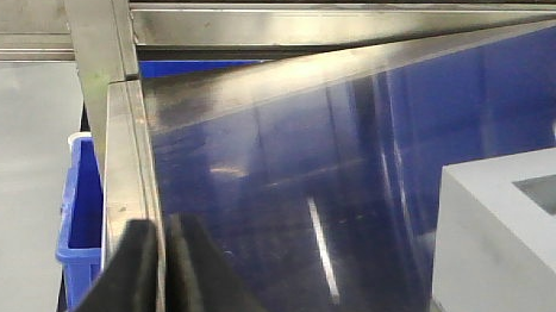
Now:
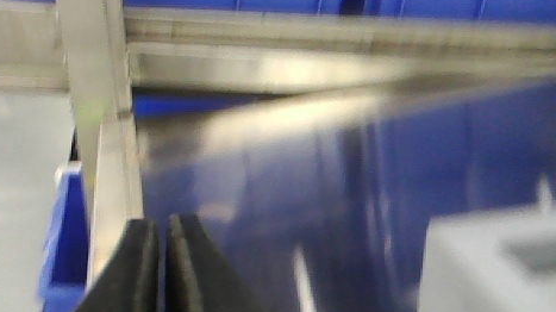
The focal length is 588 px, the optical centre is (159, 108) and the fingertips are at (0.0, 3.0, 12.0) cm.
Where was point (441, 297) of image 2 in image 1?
[457, 238]
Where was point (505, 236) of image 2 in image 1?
[522, 175]
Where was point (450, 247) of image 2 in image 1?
[465, 190]
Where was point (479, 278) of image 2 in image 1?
[496, 217]
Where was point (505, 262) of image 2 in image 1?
[522, 201]
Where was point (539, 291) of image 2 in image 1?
out of view
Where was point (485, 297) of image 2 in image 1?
[502, 235]
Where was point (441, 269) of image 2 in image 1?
[456, 212]
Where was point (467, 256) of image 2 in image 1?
[482, 198]
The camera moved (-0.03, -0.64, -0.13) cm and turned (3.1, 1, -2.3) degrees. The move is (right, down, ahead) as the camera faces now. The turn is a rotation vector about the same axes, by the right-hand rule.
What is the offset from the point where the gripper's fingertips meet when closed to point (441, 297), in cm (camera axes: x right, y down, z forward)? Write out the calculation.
Match in image 1: (457, 238)
Lens distortion: small, but the shift is too small to rely on once the turn is undone
Depth ≈ 27.2 cm
Right of the camera ≈ 12.9 cm
Down from the camera ≈ 8.6 cm
From the fingertips = (right, down, depth) - fingertips = (12.9, 8.6, 27.2) - (0.0, 3.0, 12.0) = (12.9, 5.6, 15.2) cm
Between the fingers? no
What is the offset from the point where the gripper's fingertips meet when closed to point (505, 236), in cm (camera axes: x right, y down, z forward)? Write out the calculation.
Match in image 1: (522, 175)
Lens distortion: small, but the shift is too small to rely on once the turn is undone
Depth ≈ 26.5 cm
Right of the camera ≈ 15.4 cm
Down from the camera ≈ 5.7 cm
From the fingertips = (right, down, depth) - fingertips = (15.4, 5.7, 26.5) - (0.0, 3.0, 12.0) = (15.4, 2.7, 14.5) cm
Between the fingers? no
